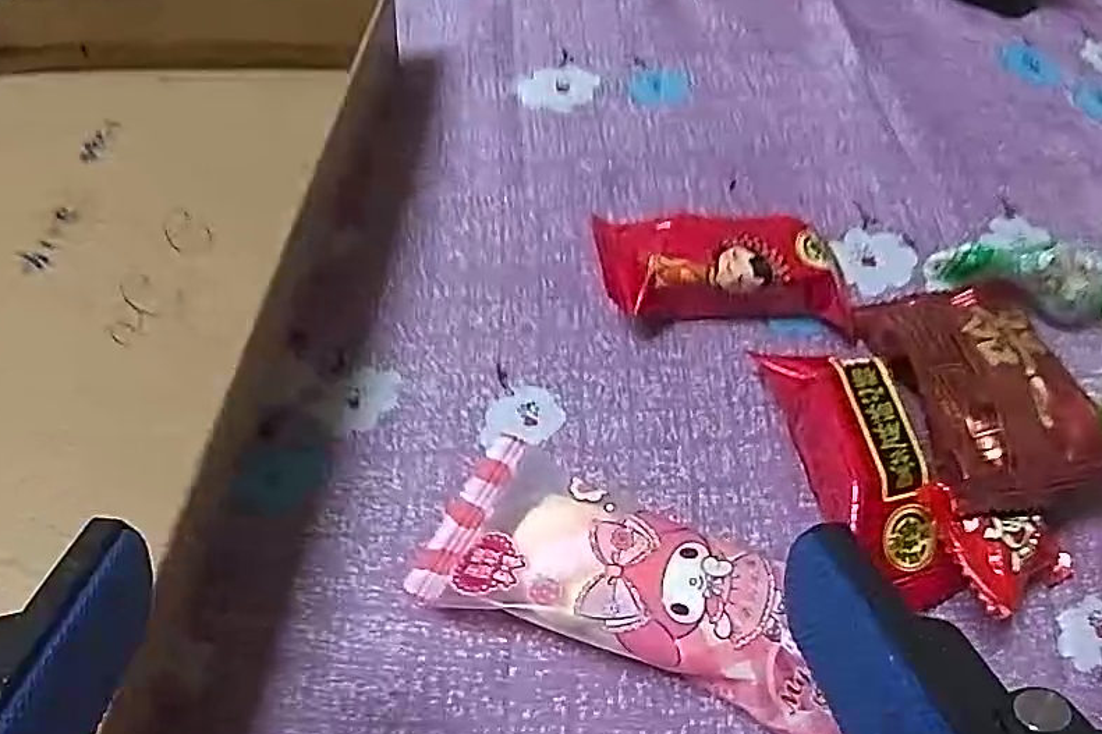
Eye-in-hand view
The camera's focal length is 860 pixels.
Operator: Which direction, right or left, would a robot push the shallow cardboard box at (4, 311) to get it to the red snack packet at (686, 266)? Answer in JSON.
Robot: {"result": "right"}
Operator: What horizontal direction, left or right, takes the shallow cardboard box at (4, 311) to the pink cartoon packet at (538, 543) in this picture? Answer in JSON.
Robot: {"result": "right"}
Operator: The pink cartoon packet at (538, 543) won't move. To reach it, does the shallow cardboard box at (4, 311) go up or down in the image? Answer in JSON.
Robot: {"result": "down"}
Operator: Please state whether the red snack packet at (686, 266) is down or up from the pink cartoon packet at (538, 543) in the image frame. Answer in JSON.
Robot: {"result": "up"}
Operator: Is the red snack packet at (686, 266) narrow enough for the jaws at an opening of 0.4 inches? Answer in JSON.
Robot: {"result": false}
